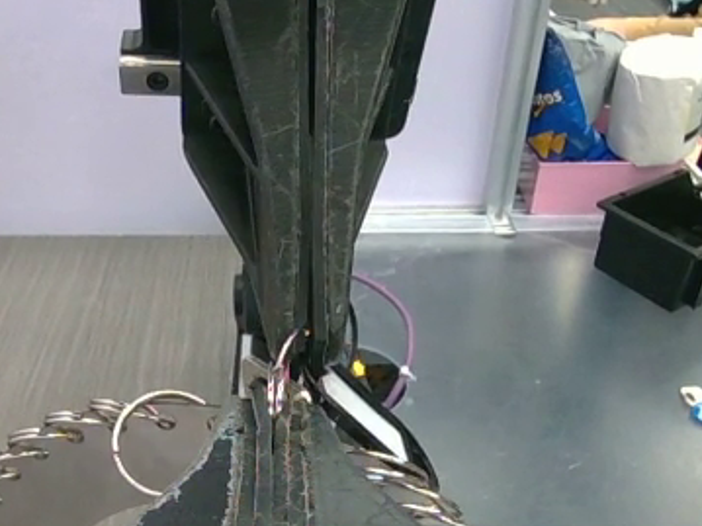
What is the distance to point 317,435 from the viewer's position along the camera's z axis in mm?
118

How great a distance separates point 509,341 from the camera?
2.439ft

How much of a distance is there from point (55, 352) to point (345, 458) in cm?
65.9

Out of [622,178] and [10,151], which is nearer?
[10,151]

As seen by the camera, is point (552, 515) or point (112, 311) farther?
point (112, 311)

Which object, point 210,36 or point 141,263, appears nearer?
point 210,36

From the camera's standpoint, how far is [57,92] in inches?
31.77

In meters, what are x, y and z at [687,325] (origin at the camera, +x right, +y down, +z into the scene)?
(0.329, 0.063, 0.775)

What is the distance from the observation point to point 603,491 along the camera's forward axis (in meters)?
0.59

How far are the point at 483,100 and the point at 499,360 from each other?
309 mm

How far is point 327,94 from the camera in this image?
0.15m

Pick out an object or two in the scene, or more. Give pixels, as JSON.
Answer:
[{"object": "keyring", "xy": [26, 454]}]

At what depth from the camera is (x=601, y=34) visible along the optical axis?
89.4cm

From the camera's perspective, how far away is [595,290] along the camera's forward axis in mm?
821

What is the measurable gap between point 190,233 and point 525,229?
391 millimetres

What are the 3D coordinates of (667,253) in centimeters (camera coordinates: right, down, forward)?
(30.3, -0.8, 76.2)

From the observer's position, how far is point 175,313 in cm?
76.0

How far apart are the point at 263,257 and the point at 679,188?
0.78m
